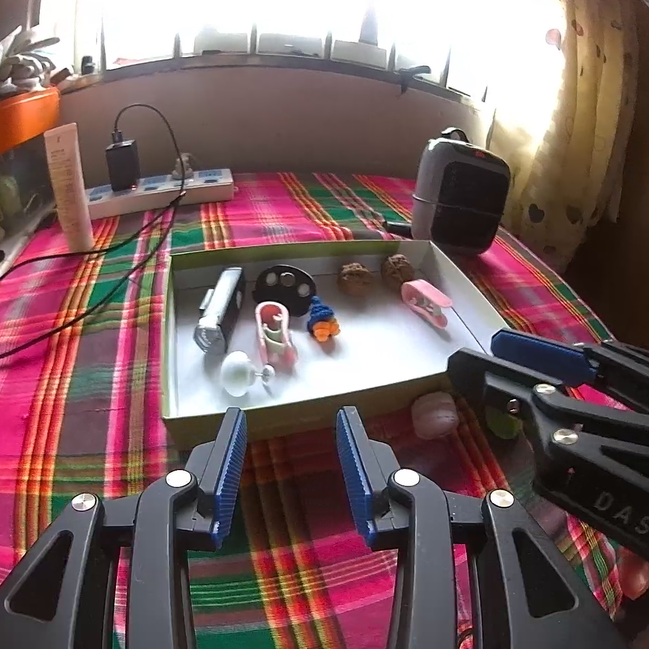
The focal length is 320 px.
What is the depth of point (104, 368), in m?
0.197
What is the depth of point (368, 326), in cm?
24.3
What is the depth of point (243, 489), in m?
0.152
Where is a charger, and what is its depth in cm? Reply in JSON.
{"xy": [123, 153], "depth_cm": 33.5}
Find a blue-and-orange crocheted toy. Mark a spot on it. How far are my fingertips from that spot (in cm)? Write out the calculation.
Where the fingertips would meet: pixel (289, 418), depth ≈ 13.1 cm
Blue-and-orange crocheted toy: pixel (323, 324), depth ≈ 22.2 cm
Forward = object depth - fingertip depth = 22.2 - 13.1 = 9.1 cm
Right of the fingertips ≈ 2.3 cm
Down from the fingertips ≈ -4.1 cm
Distance = sqrt(forward^2 + right^2 + down^2) = sqrt(9.1^2 + 2.3^2 + (-4.1)^2) = 10.2 cm
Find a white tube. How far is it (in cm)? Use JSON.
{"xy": [61, 139], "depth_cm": 21.5}
